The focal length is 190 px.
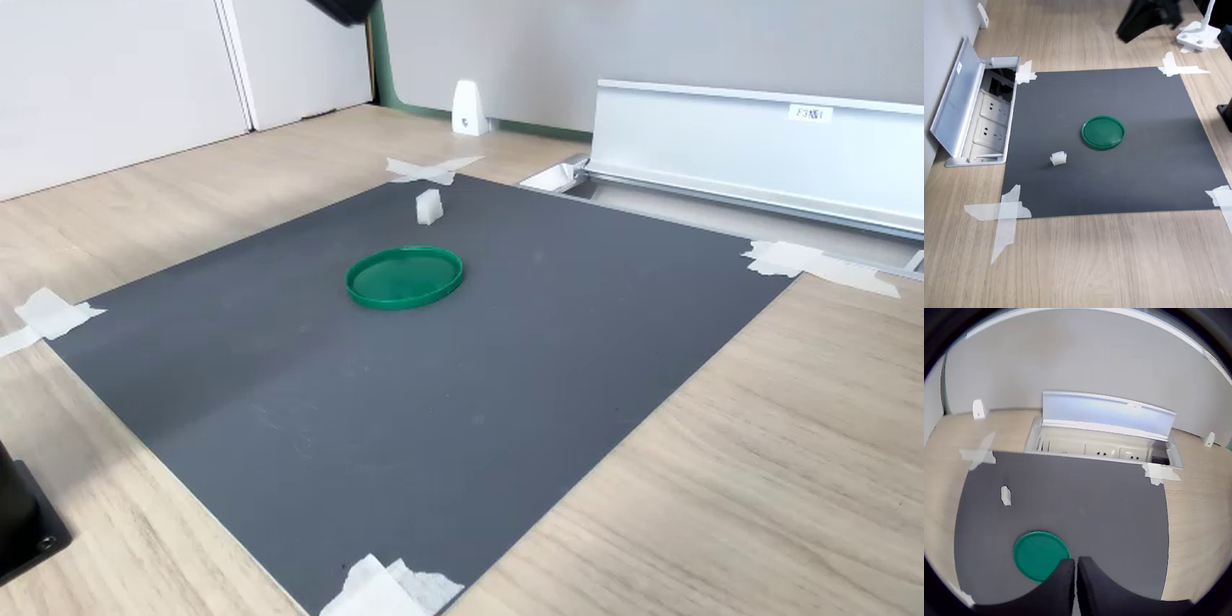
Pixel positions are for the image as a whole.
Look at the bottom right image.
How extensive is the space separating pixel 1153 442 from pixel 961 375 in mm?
549

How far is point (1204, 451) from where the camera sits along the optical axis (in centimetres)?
40.6

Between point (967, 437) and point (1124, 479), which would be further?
point (967, 437)

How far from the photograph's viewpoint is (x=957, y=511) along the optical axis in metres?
0.24

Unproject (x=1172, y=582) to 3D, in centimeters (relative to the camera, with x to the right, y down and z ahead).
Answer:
(17.3, 22.4, 19.4)

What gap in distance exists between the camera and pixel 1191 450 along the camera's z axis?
0.40 metres

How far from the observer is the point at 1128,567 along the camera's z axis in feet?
0.73

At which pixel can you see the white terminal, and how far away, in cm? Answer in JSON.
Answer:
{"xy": [1005, 495], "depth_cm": 26.4}

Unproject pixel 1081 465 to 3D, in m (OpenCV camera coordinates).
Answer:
(0.006, 0.006, 0.332)

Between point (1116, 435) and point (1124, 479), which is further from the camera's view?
point (1116, 435)

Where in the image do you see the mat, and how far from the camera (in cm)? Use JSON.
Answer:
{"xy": [1093, 500], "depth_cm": 29.2}

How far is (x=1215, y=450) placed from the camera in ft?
1.38

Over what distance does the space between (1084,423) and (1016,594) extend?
390 millimetres

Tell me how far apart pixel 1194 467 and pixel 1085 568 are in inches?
16.39

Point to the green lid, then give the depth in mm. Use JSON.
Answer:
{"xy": [1040, 556], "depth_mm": 226}

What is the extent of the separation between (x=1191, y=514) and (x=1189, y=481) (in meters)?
0.09

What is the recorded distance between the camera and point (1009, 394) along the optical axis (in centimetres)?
36.6

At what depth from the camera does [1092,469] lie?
0.33m

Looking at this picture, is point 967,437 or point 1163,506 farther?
point 967,437

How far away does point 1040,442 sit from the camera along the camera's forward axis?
0.38 metres
